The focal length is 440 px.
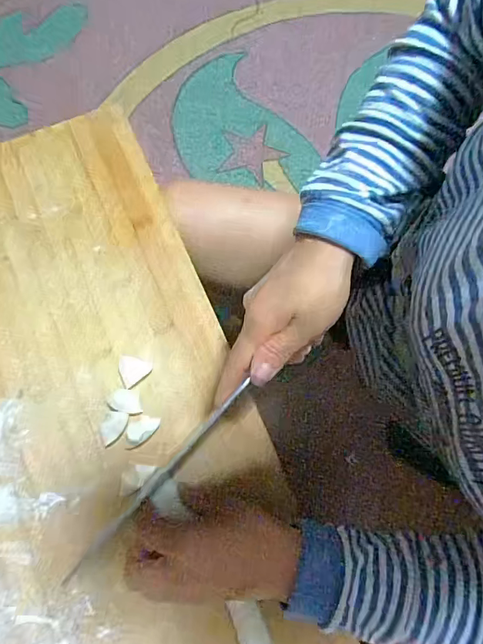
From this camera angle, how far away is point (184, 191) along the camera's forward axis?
52.0 cm

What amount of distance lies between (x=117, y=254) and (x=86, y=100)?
938mm

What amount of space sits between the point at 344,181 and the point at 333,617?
0.303 metres

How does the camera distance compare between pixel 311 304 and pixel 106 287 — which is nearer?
pixel 311 304

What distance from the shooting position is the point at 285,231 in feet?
1.830

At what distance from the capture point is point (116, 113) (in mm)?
501

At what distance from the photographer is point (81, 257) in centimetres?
45.9

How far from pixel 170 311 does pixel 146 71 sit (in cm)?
90.0

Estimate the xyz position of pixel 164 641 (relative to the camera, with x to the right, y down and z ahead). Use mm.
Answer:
(-65, 271, 374)

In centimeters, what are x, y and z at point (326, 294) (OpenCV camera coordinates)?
(6.1, -2.0, 31.5)

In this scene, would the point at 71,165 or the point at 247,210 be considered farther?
the point at 247,210

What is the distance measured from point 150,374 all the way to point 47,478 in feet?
0.425

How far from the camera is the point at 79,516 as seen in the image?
15.40 inches

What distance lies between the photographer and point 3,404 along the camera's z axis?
42.0 centimetres

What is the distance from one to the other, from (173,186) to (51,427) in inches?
11.55

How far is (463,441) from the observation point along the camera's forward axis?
25.9cm

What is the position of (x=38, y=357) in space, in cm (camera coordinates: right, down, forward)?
(-19.7, 3.5, 43.0)

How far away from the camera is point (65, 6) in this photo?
3.978ft

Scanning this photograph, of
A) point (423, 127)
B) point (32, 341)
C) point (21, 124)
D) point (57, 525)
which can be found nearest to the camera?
point (423, 127)

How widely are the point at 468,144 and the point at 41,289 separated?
39.2 cm

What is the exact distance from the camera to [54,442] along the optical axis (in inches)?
16.17

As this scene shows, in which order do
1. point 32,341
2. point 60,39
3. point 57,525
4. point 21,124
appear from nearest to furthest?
point 57,525, point 32,341, point 21,124, point 60,39
